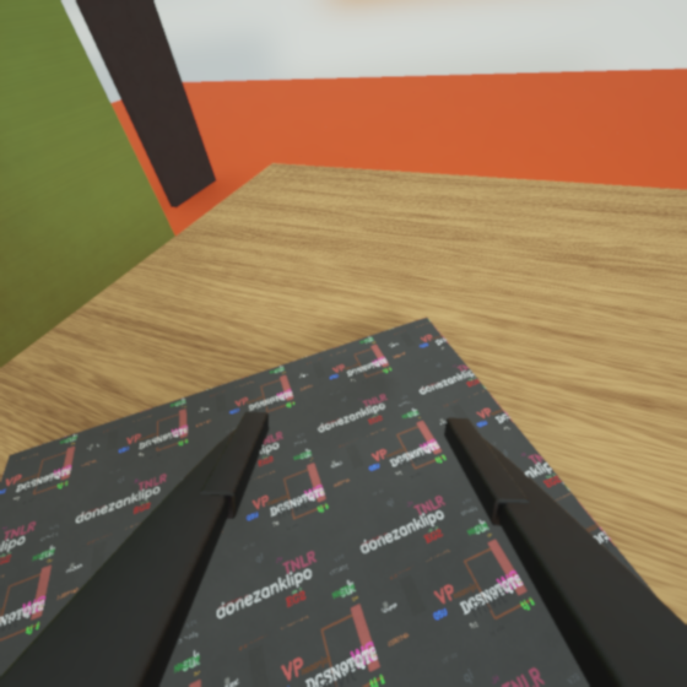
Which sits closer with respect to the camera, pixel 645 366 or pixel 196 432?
pixel 196 432

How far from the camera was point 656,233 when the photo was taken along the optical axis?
0.276 meters

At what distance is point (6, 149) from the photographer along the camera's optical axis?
414 mm

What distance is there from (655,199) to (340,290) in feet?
0.985

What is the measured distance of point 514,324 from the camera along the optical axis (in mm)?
223

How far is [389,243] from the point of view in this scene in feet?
0.989

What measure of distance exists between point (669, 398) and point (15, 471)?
31.8 centimetres

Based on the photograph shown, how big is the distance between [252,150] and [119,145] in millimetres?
2255

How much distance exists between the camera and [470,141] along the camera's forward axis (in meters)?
2.215

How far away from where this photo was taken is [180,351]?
23.3 cm

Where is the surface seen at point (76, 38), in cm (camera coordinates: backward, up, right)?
(-45.3, 39.7, -34.8)

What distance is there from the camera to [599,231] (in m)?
0.286

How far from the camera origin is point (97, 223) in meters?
0.528

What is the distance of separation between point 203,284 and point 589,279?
0.292m

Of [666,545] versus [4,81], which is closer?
[666,545]

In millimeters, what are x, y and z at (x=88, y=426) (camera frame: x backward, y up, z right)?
(-198, -47, -145)

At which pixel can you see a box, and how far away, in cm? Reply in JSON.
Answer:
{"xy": [313, 529], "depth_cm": 13.0}

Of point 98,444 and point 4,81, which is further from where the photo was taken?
point 4,81
